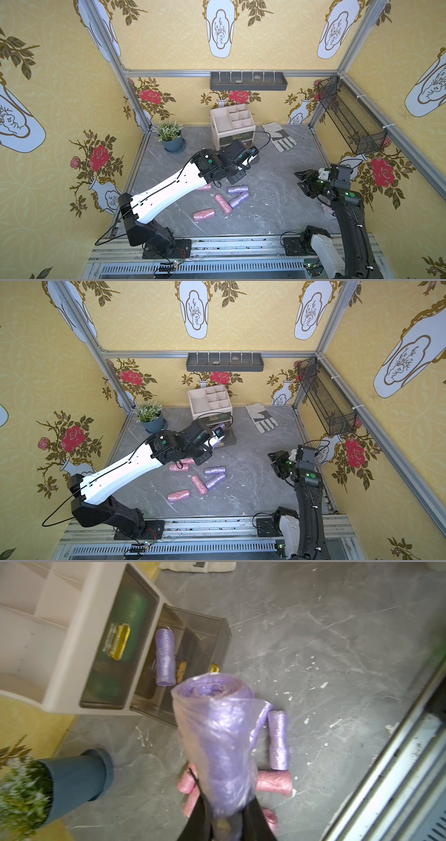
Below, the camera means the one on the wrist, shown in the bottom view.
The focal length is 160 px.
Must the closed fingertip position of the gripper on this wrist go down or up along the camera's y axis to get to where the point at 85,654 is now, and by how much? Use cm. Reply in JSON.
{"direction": "up", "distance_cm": 9.7}

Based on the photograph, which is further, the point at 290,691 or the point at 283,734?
the point at 290,691

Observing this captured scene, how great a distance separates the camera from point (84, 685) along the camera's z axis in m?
0.19

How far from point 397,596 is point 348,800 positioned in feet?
1.24

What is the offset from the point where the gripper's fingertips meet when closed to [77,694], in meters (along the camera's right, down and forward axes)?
(-0.176, -0.053, 0.090)

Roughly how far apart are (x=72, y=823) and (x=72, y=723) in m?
0.28

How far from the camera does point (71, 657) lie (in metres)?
0.17

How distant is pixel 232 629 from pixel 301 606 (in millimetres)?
160

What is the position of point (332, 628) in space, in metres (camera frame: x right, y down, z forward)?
(0.226, -0.135, 0.326)

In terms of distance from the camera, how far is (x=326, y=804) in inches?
11.79

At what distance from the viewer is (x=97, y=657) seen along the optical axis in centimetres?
19.7

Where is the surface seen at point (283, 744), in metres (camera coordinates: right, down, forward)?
(0.114, 0.086, 0.302)

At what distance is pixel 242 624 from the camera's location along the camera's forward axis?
380mm

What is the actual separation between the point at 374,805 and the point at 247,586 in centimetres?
49.6

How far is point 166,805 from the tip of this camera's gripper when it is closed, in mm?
389

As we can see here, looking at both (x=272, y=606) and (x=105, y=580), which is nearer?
(x=105, y=580)

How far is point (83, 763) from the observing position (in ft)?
1.33

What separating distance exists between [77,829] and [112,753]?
0.24m

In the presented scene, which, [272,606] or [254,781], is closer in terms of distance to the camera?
[254,781]

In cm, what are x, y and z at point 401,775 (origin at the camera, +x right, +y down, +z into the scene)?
(30.9, 12.7, 27.2)

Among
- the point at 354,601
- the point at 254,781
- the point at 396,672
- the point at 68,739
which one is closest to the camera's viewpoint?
the point at 254,781

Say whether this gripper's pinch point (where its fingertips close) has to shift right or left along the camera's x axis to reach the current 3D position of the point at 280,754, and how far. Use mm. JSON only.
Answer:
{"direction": "right", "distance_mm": 109}

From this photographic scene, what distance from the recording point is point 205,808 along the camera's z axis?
6.9 centimetres

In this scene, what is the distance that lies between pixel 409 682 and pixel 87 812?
2.731ft

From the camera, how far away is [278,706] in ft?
1.12

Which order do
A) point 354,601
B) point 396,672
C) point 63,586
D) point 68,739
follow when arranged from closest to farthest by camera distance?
point 63,586 < point 396,672 < point 354,601 < point 68,739

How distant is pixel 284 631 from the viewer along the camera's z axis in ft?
1.16
